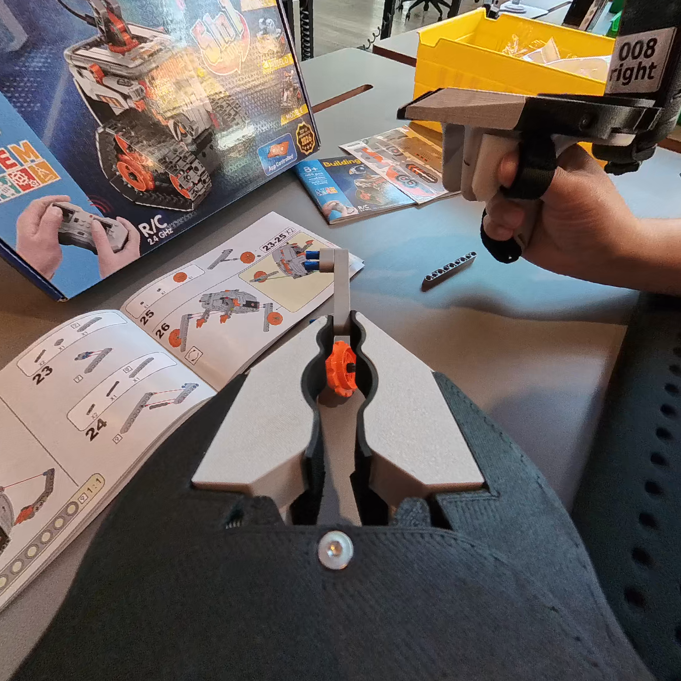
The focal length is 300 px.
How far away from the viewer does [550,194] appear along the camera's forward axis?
8.24 inches

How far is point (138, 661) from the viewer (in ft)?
0.13

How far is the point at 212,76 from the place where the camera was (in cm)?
26.3

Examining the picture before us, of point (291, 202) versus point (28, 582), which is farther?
point (291, 202)

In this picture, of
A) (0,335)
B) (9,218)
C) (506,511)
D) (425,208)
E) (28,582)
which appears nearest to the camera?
(506,511)

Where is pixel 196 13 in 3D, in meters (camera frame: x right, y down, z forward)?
(-0.115, -0.263, 0.244)

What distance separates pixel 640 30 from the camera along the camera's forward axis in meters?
0.18

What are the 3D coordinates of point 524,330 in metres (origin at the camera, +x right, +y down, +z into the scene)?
(0.166, -0.009, 0.264)

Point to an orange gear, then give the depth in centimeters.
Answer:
(341,369), 19.8 centimeters

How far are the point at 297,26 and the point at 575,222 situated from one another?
11.743 feet

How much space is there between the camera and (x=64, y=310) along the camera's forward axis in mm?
252

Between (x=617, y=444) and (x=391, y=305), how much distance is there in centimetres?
18.9

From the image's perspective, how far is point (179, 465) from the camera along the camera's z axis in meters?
0.07

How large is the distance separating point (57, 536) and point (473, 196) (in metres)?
0.33

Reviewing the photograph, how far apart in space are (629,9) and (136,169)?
0.36m

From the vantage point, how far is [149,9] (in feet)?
0.73

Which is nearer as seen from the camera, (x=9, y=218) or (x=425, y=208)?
(x=9, y=218)

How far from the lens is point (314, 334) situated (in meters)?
0.12

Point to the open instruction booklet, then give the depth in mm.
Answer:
[105,372], 202 mm
